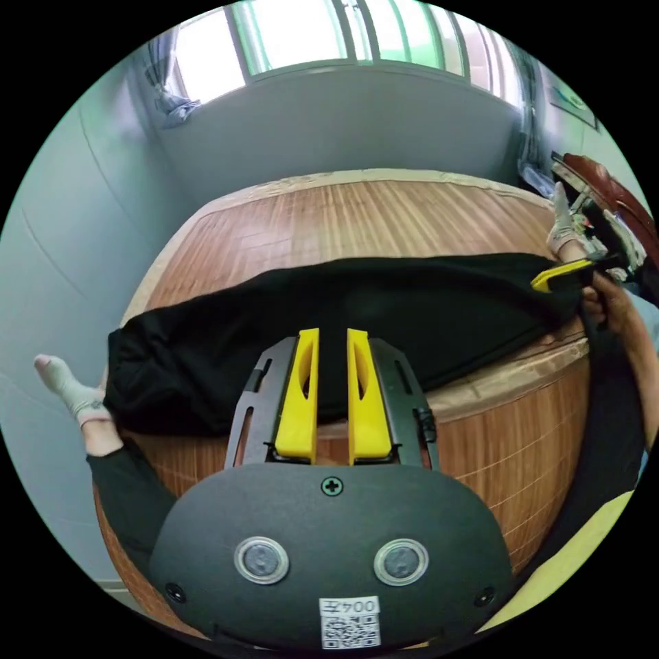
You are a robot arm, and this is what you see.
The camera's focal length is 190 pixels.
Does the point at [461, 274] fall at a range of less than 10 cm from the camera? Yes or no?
no
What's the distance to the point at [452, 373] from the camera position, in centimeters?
about 23 cm
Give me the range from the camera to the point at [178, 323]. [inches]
about 12 in
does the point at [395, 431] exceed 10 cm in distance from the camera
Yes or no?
no
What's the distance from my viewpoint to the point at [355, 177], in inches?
about 24 in
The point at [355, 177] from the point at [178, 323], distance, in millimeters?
about 795 mm
